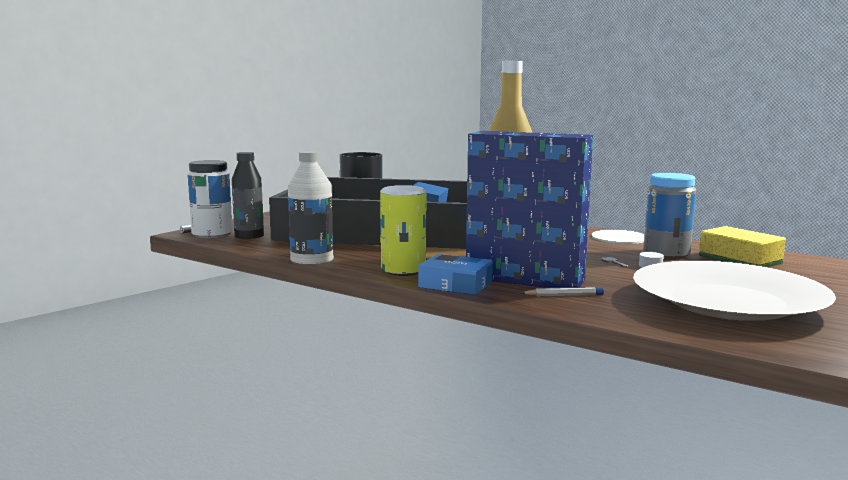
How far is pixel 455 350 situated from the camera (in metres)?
2.958

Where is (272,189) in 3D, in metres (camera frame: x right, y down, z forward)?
(-0.864, -0.288, 4.172)

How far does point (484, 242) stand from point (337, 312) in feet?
8.114

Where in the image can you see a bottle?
[310, 212]

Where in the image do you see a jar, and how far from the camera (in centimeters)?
[670, 215], 113.0 centimeters

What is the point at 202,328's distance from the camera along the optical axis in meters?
3.196

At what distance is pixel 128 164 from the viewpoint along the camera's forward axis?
11.643 feet

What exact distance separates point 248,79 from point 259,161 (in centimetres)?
44.9

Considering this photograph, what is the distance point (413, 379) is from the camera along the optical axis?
2678 mm

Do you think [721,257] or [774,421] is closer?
[721,257]

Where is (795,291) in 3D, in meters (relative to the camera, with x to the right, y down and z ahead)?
(0.478, 0.066, 0.941)

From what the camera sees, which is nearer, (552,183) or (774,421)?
(552,183)

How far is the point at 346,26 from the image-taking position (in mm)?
4365

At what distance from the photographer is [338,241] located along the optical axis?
1241 mm

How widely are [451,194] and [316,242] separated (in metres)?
0.413

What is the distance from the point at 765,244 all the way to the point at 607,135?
371.2cm

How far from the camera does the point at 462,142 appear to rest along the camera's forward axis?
528.6cm

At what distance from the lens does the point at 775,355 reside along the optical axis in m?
0.760
